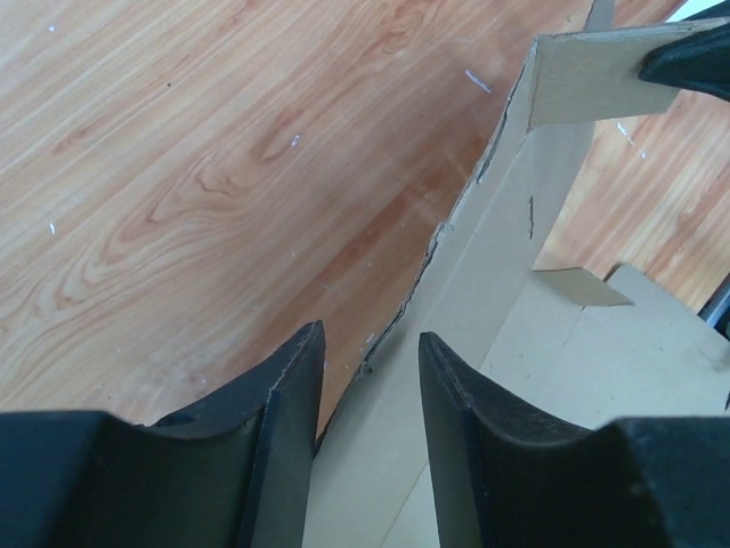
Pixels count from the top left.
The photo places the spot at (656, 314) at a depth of 0.40 m.
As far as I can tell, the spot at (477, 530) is 0.07 m from the camera.
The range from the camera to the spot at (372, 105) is 0.33 m.
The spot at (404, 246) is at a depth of 0.34 m.
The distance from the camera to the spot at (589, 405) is 0.37 m.
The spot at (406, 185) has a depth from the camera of 0.34 m.
